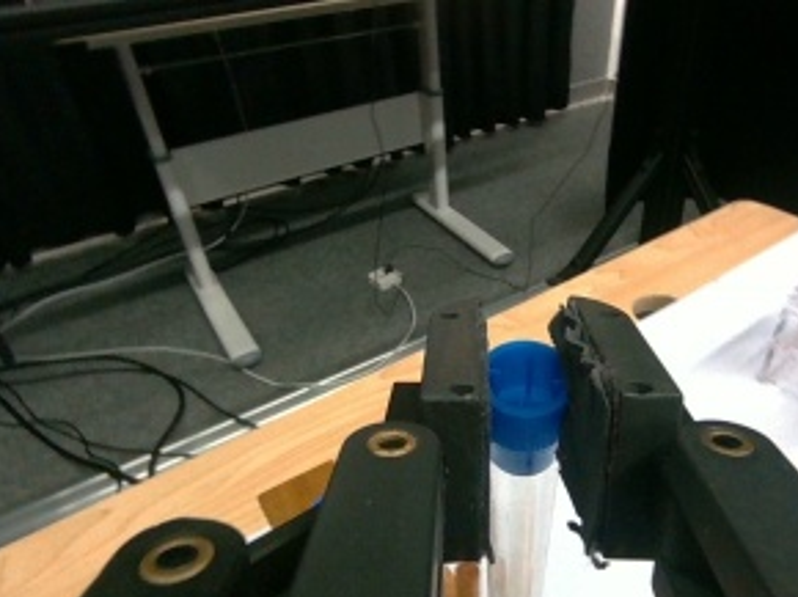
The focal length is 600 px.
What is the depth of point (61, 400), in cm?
133.6
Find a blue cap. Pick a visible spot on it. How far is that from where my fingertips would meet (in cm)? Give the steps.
Where the fingertips would meet: at (518, 370), depth ≈ 11.4 cm
Blue cap: at (526, 378), depth ≈ 9.4 cm
Ahead = object depth - fingertip depth = 9.4 - 11.4 = -2.0 cm
Right of the fingertips ≈ 0.0 cm
Down from the fingertips ≈ 0.0 cm
Distance = sqrt(ahead^2 + right^2 + down^2) = sqrt((-2.0)^2 + 0.0^2 + 0.0^2) = 2.0 cm
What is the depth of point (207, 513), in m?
0.367
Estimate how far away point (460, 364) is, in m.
0.085
